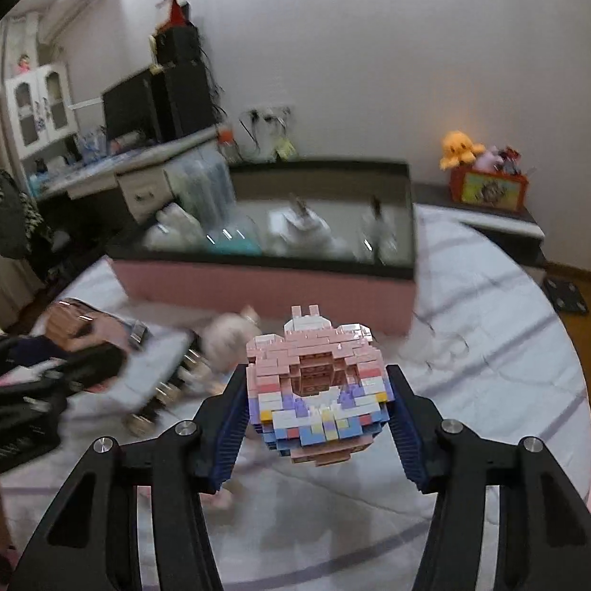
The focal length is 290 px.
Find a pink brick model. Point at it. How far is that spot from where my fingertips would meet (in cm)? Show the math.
Where the fingertips would meet: at (318, 379), depth: about 12.9 cm
Pink brick model: at (320, 390), depth: about 10.2 cm
Ahead = object depth - fingertip depth = 10.2 - 12.9 = -2.7 cm
Right of the fingertips: about 0.1 cm
Down from the fingertips: about -0.4 cm
Distance = sqrt(ahead^2 + right^2 + down^2) = sqrt((-2.7)^2 + 0.1^2 + (-0.4)^2) = 2.7 cm
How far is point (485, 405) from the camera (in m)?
0.14
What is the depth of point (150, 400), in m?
0.16
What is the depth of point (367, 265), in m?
0.17
